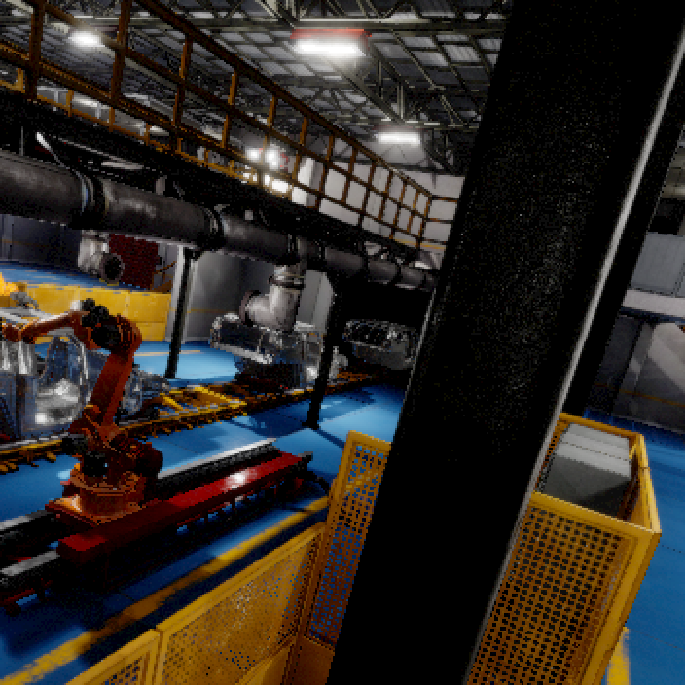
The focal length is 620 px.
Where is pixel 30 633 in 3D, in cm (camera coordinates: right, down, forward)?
(-256, 239, 455)

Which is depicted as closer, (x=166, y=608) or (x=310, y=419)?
(x=166, y=608)

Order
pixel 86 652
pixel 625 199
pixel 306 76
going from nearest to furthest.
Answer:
pixel 625 199 → pixel 86 652 → pixel 306 76

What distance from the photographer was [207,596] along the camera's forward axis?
3.20 m

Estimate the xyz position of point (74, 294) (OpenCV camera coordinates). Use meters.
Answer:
(-7.13, -1.22, 15.94)

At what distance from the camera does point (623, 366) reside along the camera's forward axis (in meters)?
26.1

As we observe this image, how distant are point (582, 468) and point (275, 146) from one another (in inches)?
1129

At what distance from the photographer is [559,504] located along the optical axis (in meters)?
4.02

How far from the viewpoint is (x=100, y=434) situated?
19.8 feet

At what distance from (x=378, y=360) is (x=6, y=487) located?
16.4 m

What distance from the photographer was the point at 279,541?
7.42 m

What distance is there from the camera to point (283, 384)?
49.0 feet

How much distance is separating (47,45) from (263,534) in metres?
23.9

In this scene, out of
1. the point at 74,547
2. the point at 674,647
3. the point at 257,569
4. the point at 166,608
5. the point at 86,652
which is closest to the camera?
the point at 257,569

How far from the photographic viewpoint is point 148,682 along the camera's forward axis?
277cm

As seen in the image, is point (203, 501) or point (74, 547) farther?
point (203, 501)

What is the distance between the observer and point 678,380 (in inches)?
1001

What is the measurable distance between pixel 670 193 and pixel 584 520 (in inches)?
699

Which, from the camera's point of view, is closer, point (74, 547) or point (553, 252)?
point (553, 252)

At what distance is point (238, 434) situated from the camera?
11.5m

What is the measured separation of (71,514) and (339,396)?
38.9ft

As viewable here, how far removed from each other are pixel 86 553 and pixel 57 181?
3190mm

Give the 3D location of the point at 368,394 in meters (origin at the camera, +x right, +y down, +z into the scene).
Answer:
(0.67, 1.63, 18.71)
